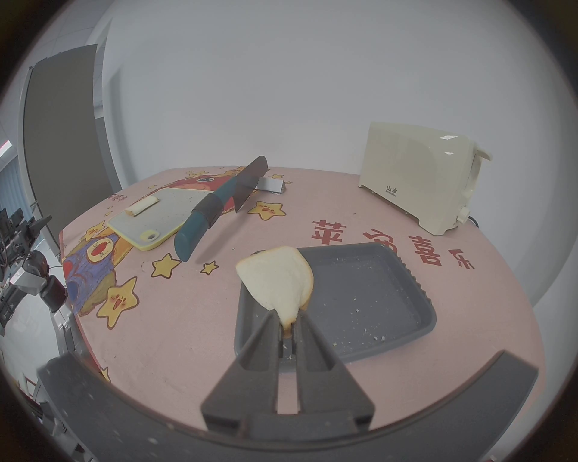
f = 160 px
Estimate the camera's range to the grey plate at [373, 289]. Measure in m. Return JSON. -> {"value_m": 0.128}
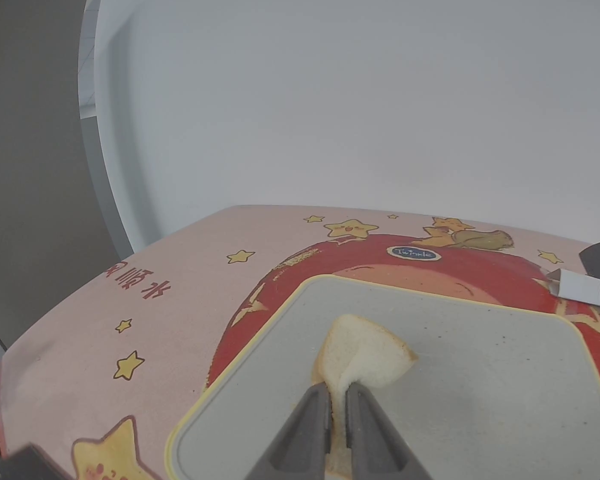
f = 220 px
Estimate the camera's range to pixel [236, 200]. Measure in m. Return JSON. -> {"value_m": 0.706}
